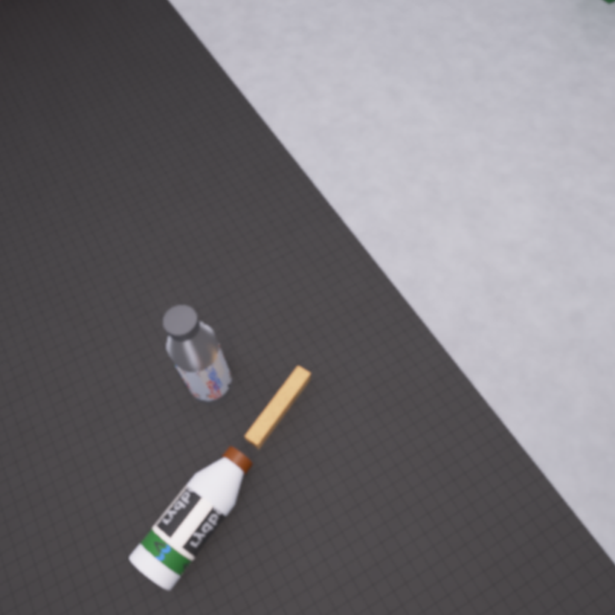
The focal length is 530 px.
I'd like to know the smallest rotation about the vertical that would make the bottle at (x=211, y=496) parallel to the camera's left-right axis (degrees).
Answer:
55 degrees
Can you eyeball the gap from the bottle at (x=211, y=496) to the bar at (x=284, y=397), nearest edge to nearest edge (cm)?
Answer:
1.9 cm
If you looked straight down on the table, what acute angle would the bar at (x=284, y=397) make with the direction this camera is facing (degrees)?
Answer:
37 degrees
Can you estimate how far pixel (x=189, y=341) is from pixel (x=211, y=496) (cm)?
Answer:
14.9 cm
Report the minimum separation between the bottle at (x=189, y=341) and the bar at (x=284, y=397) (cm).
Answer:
4.8 cm
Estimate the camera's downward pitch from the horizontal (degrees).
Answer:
59 degrees
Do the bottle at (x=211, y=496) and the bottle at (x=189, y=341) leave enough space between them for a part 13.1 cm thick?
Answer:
no
